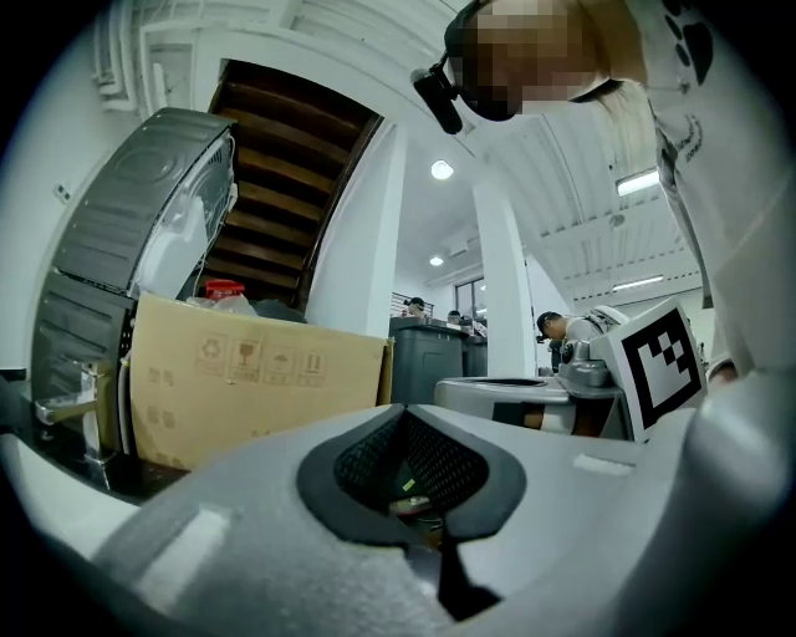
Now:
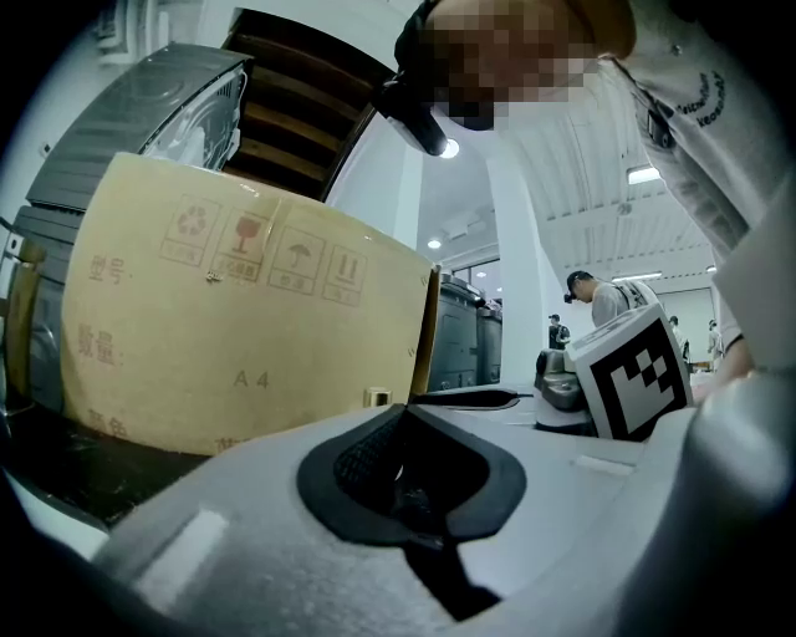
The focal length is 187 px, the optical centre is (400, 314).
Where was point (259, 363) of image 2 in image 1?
[264, 425]
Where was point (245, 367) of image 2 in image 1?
[256, 427]
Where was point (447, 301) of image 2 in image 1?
[428, 340]
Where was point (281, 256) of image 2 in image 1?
[269, 364]
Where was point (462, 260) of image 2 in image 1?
[464, 275]
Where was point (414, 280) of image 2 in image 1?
[367, 358]
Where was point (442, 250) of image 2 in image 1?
[444, 267]
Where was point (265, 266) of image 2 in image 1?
[261, 372]
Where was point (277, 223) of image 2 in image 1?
[264, 343]
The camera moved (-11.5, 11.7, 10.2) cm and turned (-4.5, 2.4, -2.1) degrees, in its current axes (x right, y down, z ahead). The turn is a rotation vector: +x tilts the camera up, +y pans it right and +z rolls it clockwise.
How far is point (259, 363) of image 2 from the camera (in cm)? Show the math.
Match in image 1: (264, 425)
Lens distortion: too large to triangulate
Estimated depth ≈ 16.4 cm
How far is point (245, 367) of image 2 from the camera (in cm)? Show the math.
Match in image 1: (256, 427)
Lens distortion: too large to triangulate
Estimated depth ≈ 15.5 cm
